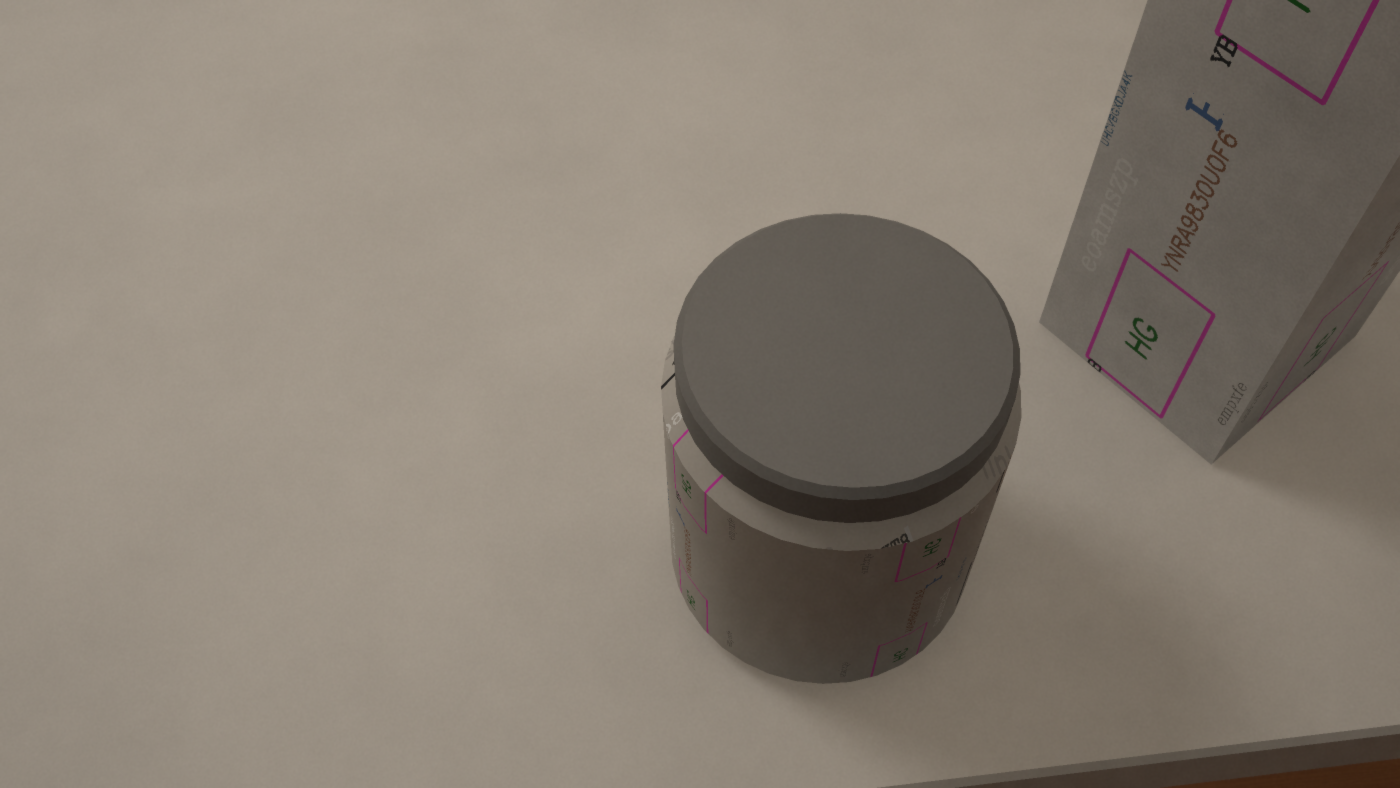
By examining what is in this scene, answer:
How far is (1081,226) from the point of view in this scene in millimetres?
413

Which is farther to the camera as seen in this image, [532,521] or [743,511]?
[532,521]

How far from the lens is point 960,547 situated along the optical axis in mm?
340

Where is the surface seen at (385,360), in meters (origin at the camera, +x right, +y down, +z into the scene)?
(-0.103, -0.011, 0.455)

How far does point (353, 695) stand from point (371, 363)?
114 mm

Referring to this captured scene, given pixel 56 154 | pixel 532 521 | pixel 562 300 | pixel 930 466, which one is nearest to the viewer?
pixel 930 466

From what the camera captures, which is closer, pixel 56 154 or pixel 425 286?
pixel 425 286

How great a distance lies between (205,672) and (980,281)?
9.59 inches

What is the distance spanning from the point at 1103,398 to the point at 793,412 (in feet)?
0.56

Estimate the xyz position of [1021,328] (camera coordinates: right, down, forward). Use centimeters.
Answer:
(10.6, -2.2, 45.9)

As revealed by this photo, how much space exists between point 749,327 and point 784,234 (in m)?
0.03

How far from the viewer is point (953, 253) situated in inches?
13.26

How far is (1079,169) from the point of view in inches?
19.52

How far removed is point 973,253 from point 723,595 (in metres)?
0.17

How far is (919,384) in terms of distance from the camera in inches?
12.47

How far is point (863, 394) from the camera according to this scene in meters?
0.32

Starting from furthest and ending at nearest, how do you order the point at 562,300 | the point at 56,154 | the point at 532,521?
the point at 56,154, the point at 562,300, the point at 532,521

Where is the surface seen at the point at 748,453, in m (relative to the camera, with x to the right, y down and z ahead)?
(0.011, 0.013, 0.307)

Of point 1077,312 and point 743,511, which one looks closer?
point 743,511

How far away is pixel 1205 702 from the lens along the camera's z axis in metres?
0.39

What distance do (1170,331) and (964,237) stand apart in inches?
3.64

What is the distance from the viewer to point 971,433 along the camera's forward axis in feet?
1.02

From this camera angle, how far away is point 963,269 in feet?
1.10
